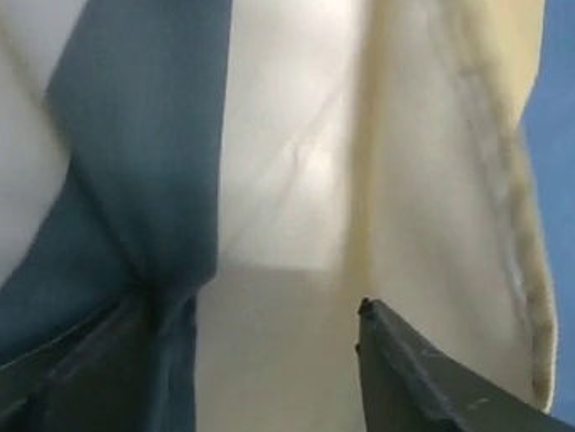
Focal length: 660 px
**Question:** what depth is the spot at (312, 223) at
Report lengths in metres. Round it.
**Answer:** Around 0.18 metres.

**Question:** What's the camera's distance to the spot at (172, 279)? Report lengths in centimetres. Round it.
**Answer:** It's roughly 15 centimetres from the lens.

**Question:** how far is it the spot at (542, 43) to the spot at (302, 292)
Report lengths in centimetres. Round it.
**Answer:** Estimated: 11 centimetres.

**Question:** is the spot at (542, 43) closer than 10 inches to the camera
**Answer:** yes

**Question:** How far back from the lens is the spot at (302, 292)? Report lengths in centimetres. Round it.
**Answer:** Approximately 18 centimetres.

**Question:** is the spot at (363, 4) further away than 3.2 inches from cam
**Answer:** yes

